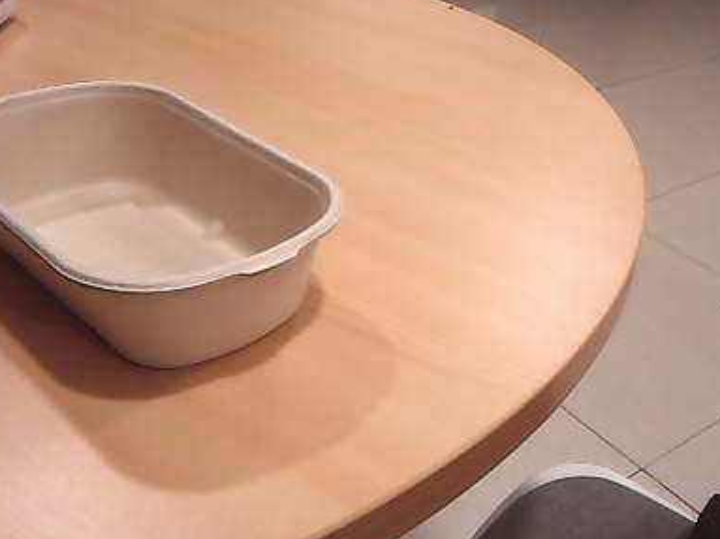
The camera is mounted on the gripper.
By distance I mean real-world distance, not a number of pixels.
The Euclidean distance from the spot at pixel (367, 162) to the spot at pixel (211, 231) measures 0.112 metres.
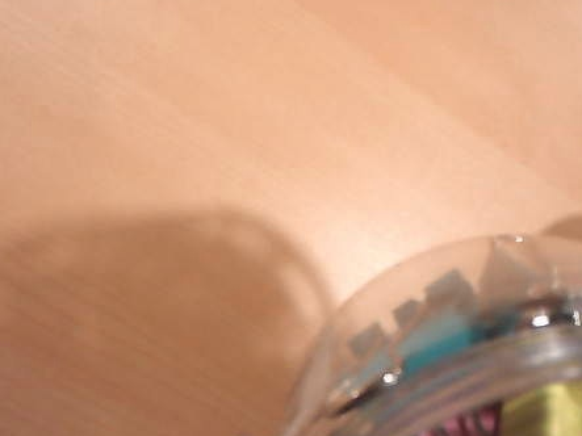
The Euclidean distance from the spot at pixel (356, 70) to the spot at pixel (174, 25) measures 0.070 metres.
